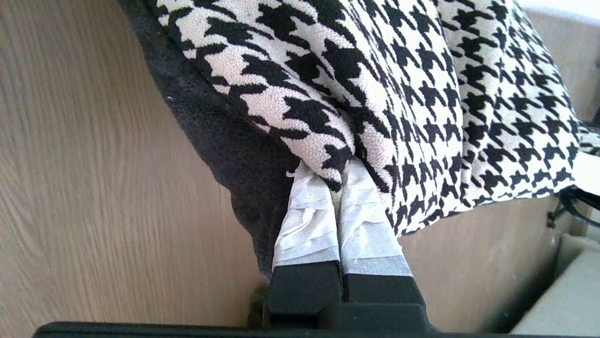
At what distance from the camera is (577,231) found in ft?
5.667

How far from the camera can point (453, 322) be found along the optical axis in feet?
4.090

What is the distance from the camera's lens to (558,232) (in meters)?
1.734
